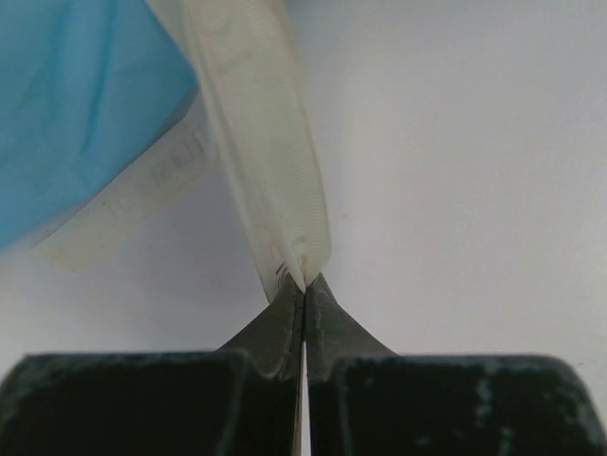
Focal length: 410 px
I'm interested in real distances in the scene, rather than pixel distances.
Input: What distance is there between the point at <409, 258> and the point at <169, 245>? A rough figure will do. Don't use digits.
Output: twelve centimetres
Input: Camera-to-point at <169, 245> range? A rough figure will do. Don't use digits.
Output: twenty-one centimetres
Input: Is the point at <397, 260> nearer than 35 centimetres to the camera or not? Write 1 for yes and 0 for no.
Output: 1
